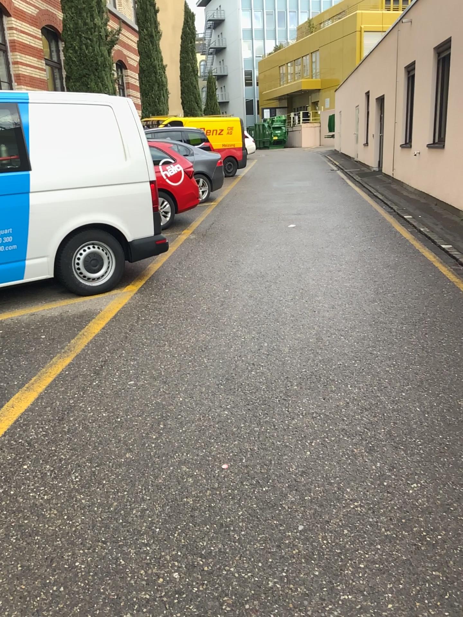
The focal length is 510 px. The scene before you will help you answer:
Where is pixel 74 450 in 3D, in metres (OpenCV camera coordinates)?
(-0.78, 0.75, 2.58)

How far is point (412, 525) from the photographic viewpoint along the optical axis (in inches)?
80.6

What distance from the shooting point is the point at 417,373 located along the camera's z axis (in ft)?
10.9

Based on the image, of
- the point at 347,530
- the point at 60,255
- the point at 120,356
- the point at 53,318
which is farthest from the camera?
the point at 60,255

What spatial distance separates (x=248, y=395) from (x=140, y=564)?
1.32 meters

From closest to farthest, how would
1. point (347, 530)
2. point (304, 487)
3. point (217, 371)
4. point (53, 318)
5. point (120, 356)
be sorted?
point (347, 530)
point (304, 487)
point (217, 371)
point (120, 356)
point (53, 318)

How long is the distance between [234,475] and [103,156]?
3.60 m

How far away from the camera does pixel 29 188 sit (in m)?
4.48

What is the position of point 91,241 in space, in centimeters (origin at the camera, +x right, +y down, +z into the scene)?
(-131, -57, 485)

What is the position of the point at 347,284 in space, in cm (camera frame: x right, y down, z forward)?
(112, -17, 496)

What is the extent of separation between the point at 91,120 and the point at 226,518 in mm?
3981

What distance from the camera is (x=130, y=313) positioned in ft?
14.6

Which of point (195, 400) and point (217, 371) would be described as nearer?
point (195, 400)

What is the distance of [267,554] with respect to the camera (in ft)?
6.30

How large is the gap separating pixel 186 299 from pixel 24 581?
3.07 meters

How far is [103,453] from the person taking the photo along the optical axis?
8.39 ft

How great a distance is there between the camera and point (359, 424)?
2756 millimetres

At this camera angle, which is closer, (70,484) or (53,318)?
(70,484)

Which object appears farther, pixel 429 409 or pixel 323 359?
pixel 323 359

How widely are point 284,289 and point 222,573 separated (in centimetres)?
324

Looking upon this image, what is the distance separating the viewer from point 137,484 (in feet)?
7.63

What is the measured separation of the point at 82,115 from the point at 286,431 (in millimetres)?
3583

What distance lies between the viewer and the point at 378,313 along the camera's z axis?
433 cm
